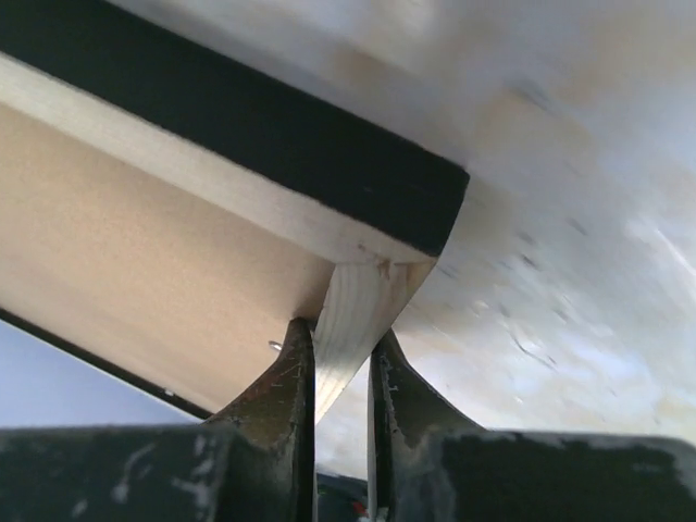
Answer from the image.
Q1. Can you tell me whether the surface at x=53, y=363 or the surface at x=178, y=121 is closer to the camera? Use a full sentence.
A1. Out of the surface at x=53, y=363 and the surface at x=178, y=121, closest to the camera is the surface at x=178, y=121.

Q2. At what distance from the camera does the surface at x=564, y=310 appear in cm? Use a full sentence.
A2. The estimated depth of the surface at x=564, y=310 from the camera is 10.1 centimeters.

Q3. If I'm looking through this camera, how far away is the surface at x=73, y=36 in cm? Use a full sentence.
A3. In this image, the depth of the surface at x=73, y=36 is roughly 8.7 centimeters.

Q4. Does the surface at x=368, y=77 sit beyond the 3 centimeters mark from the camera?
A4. yes

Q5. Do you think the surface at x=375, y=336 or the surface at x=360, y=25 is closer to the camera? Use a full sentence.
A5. Comparing how far the surface at x=375, y=336 and the surface at x=360, y=25 are from the camera, the nearer is the surface at x=360, y=25.

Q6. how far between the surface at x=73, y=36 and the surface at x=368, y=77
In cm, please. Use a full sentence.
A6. distance from the surface at x=73, y=36 to the surface at x=368, y=77 is roughly 5.6 centimeters

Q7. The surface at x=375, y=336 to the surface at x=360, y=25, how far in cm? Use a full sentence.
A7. The vector from the surface at x=375, y=336 to the surface at x=360, y=25 has a length of 7.0 centimeters.

